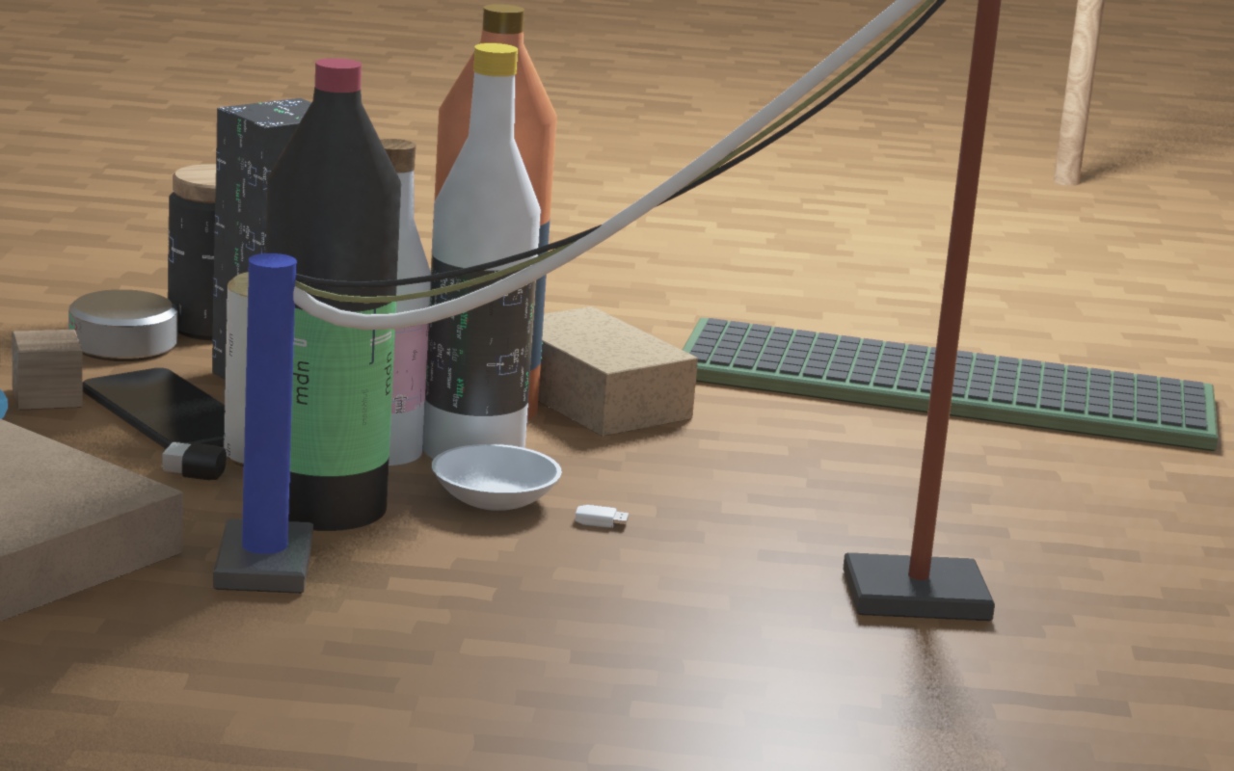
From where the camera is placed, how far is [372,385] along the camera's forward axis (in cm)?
166.4

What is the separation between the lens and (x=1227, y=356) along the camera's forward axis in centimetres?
219.0

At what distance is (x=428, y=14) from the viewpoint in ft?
10.959

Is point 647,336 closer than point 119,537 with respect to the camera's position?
No

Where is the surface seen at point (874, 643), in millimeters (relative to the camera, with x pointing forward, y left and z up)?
(1579, -163, -163)

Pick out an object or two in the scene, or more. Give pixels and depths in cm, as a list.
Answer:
- box [612,373]: 187.6 cm
- plug [600,517]: 172.1 cm

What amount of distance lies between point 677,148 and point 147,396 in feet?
3.291

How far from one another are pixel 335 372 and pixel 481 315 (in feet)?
0.527

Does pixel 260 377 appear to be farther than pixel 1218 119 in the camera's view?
No

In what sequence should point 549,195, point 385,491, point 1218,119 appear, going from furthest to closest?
point 1218,119, point 549,195, point 385,491

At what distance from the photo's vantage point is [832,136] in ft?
9.370

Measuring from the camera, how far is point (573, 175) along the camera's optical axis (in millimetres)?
2607

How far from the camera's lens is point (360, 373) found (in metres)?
1.653

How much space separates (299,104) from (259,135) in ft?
0.245

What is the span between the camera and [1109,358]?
2.158 metres

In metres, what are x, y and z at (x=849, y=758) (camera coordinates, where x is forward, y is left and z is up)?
(1.430, -0.133, -0.214)

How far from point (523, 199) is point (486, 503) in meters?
0.219

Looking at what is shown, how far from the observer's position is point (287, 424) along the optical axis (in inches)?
62.33
